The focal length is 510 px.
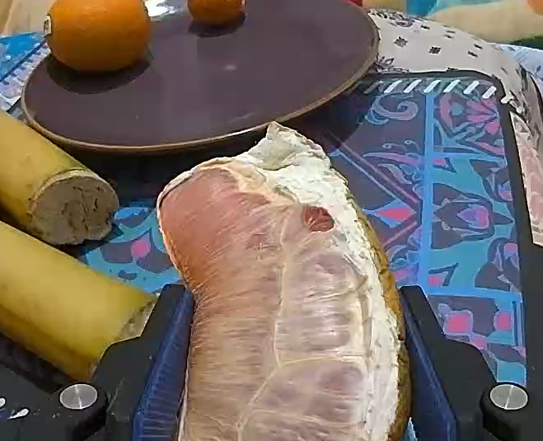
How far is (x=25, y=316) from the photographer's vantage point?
13.6 cm

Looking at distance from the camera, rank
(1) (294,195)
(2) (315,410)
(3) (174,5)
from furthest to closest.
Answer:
(3) (174,5) → (1) (294,195) → (2) (315,410)

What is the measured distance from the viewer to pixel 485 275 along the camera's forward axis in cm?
16.1

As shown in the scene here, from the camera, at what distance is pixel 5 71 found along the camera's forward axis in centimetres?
33.1

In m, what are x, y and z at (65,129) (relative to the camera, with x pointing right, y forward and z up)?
(-0.100, 0.229, 0.043)

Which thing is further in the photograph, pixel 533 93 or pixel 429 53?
pixel 533 93

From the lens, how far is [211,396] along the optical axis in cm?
10.2

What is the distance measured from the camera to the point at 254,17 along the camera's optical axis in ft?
1.026

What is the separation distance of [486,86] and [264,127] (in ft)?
0.412

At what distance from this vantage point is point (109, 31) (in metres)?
0.256

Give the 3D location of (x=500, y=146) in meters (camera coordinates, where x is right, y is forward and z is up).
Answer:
(0.100, 0.205, 0.031)

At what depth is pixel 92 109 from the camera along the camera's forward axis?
252 mm

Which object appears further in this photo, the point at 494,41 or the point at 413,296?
the point at 494,41

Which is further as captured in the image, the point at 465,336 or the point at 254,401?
the point at 465,336

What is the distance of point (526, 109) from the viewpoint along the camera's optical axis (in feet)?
0.808

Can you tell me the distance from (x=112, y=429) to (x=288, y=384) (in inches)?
1.43

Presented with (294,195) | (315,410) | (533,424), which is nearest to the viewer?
(533,424)

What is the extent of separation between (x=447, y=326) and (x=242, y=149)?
106mm

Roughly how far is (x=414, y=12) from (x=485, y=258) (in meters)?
0.387

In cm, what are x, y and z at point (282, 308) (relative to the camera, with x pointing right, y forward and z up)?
(0.2, 10.8, -1.9)

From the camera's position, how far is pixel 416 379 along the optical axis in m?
0.092

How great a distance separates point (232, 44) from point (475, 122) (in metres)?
0.153

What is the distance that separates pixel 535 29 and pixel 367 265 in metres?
0.434
